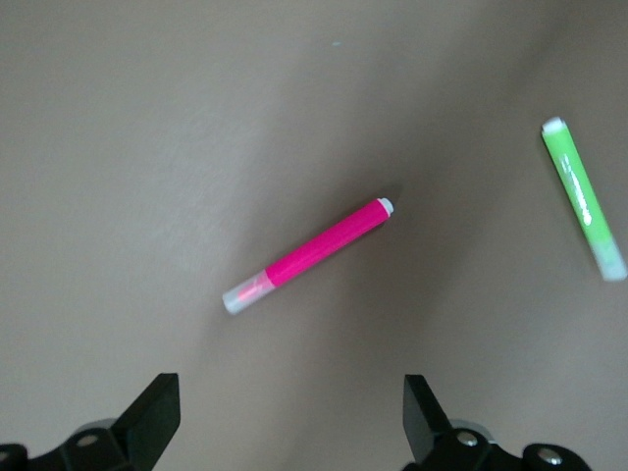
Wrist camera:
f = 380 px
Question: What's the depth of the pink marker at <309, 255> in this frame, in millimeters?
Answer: 247 mm.

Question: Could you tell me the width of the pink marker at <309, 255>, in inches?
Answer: 0.6 in.

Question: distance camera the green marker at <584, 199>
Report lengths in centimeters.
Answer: 25.9 cm.

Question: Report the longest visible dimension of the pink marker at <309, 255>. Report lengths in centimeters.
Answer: 12.9 cm.

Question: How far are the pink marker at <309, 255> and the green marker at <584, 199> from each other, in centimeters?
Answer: 19.2 cm.

